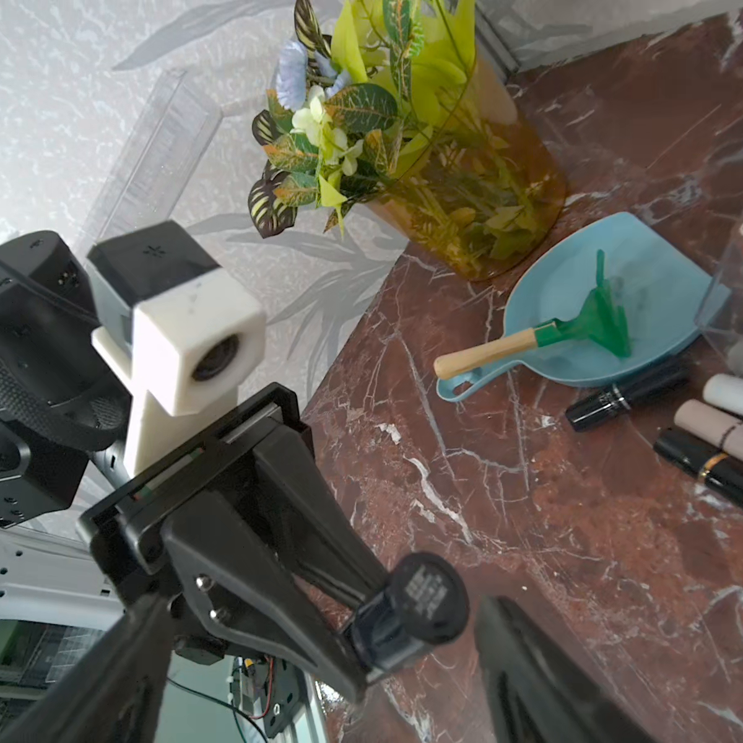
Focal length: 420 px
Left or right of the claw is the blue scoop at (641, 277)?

right

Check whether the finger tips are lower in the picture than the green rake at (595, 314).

yes

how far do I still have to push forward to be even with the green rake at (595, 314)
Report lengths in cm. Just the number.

26.3

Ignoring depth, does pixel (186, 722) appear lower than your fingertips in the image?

yes

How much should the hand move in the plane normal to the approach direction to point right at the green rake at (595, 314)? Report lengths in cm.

right by 22.1, down by 2.3

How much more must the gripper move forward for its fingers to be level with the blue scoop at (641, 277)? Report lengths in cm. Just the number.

26.8

